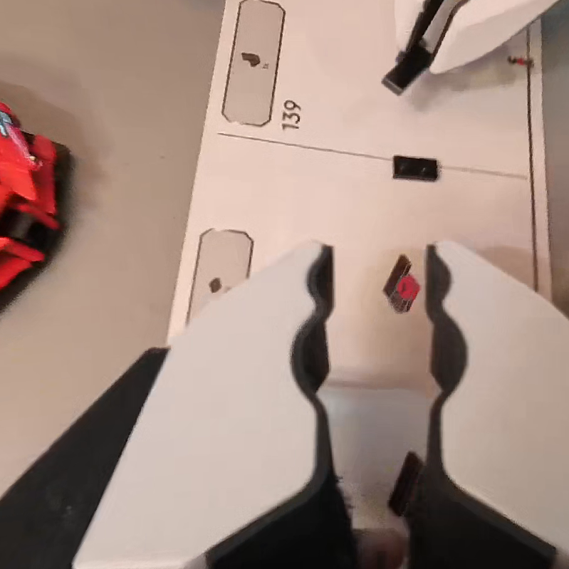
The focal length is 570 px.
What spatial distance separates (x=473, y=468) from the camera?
70mm

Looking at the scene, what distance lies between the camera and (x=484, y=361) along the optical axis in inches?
3.40

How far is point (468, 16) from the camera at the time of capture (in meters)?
0.174

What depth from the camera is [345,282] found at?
0.624 ft

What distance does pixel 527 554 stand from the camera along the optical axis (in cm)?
6.1

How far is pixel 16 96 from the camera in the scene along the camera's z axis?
0.210 metres

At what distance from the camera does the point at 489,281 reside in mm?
104

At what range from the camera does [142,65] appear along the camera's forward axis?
0.215m
